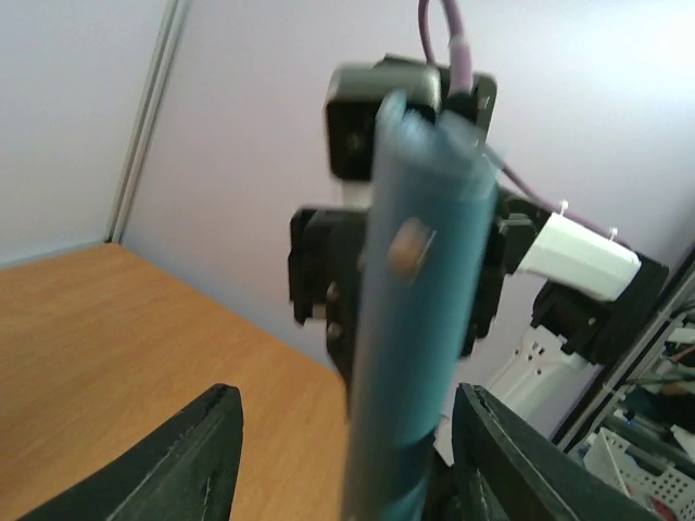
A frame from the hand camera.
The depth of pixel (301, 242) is 7.8 in.
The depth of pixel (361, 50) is 29.0 in.
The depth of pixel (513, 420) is 2.9 in.
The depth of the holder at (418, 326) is 3.5 in.
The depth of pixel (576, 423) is 29.9 in.
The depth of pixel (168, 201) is 35.3 in.
